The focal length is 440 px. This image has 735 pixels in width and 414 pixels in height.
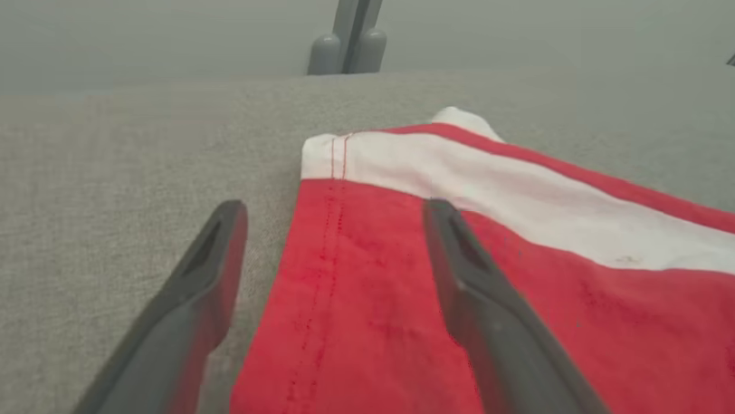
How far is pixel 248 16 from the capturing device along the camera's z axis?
1.612ft

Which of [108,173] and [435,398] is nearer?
[435,398]

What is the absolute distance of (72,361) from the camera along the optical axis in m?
0.13

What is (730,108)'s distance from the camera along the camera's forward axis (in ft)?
1.35

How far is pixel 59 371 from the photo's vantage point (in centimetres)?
12.4

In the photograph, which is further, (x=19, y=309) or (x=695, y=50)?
(x=695, y=50)

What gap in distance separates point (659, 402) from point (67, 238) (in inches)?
8.08

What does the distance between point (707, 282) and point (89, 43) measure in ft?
1.75

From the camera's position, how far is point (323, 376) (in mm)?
123

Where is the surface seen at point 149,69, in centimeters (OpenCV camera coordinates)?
(-24.9, -15.8, 48.6)

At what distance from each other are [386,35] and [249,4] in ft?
0.68

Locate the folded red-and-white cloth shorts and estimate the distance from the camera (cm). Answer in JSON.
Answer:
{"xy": [626, 351], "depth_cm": 15.6}

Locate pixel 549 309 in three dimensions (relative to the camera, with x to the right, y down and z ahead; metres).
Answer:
(0.065, 0.036, 0.163)

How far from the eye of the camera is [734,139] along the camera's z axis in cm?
36.3

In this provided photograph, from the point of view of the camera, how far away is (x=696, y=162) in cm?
31.1

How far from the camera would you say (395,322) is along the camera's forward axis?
13.8 centimetres

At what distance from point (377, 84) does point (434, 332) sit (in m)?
0.19

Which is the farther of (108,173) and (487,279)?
(108,173)
